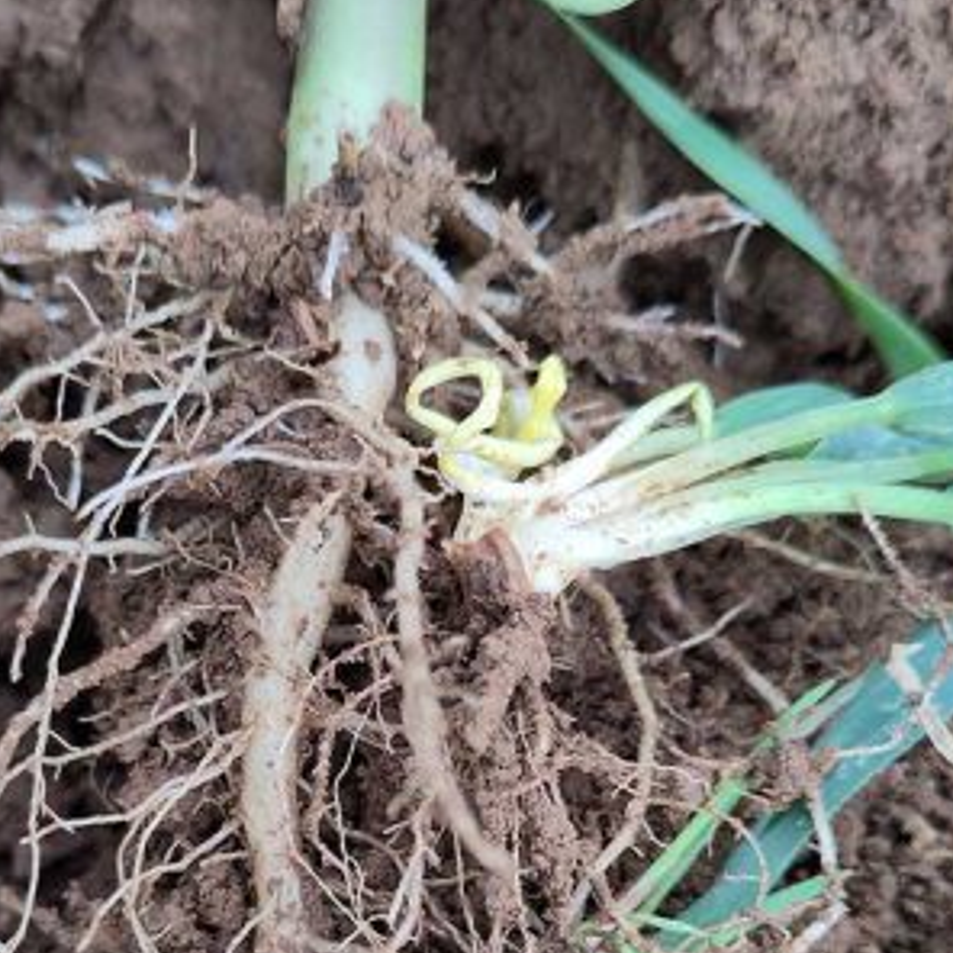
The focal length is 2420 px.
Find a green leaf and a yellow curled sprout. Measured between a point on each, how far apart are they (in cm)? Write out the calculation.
Green leaf: at (761, 201), depth ≈ 20.6 cm
Yellow curled sprout: at (494, 420), depth ≈ 19.1 cm
Difference in the image plane ≈ 3.1 cm
Depth difference = 20.6 − 19.1 = 1.5 cm
Straight-line distance = √(difference in the image plane² + depth difference²) = √(3.1² + 1.5²) = 3.4 cm
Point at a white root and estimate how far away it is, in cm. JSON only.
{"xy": [294, 661], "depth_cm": 19.5}
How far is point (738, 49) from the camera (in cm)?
20.3
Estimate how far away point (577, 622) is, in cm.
20.3
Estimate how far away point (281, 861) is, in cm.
19.3
